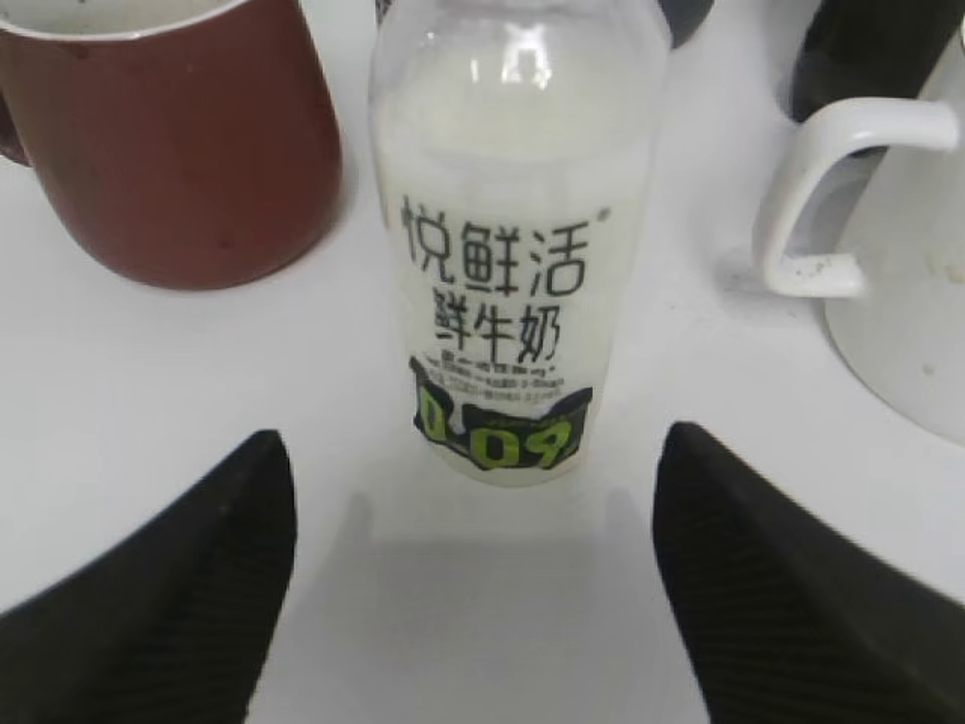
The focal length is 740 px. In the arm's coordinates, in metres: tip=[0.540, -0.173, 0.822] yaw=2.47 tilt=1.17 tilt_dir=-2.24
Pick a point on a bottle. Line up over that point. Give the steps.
Bottle: at (514, 109)
Where the gripper would land: (478, 619)
Offset right in the picture ≈ 0.006 m
Offset up in the picture ≈ 0.038 m
Picture right, in the arm's axes = (cos(yaw), sin(yaw)) = (cos(2.47), sin(2.47)) = (-0.783, 0.622)
Picture up, in the arm's axes = (-sin(yaw), cos(yaw)) = (-0.622, -0.783)
Move = offset right × picture right + offset up × picture up = 0.006 × (-0.783, 0.622) + 0.038 × (-0.622, -0.783) = (-0.028, -0.026) m
Goal = tip + move = (0.540, -0.173) + (-0.028, -0.026) = (0.512, -0.199) m
Length of the move = √((-0.028)² + (-0.026)²) = 0.038 m
Lined up before moving (within 0.02 m)? 0.038 ≥ 0.02, so no
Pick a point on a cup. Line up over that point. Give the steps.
Cup: at (175, 124)
Where the gripper would land: (478, 619)
Offset right in the picture ≈ -0.074 m
Offset up in the picture ≈ 0.104 m
Picture right, in the arm's axes = (cos(yaw), sin(yaw)) = (cos(2.47), sin(2.47)) = (-0.783, 0.622)
Picture up, in the arm's axes = (-sin(yaw), cos(yaw)) = (-0.622, -0.783)
Move = offset right × picture right + offset up × picture up = -0.074 × (-0.783, 0.622) + 0.104 × (-0.622, -0.783) = (-0.007, -0.127) m
Goal = tip + move = (0.540, -0.173) + (-0.007, -0.127) = (0.533, -0.300) m
Length of the move = √((-0.007)² + (-0.127)²) = 0.127 m
Lined up before moving (within 0.02 m)? 0.127 ≥ 0.02, so no
